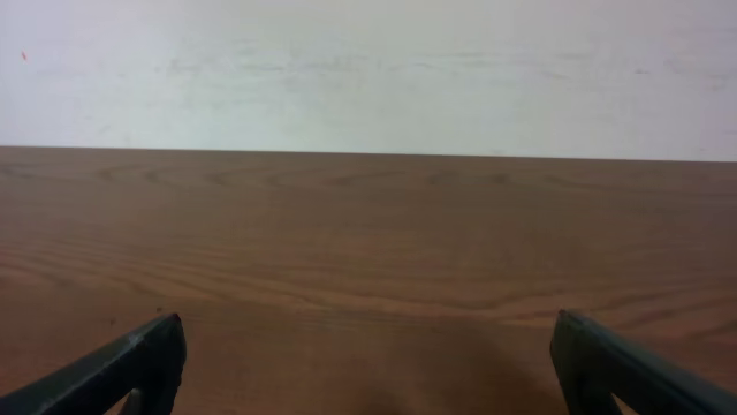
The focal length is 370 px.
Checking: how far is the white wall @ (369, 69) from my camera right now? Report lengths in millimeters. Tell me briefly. About 563 mm from the camera.
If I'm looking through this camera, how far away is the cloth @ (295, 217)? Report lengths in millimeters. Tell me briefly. I can't find the cloth in this picture.
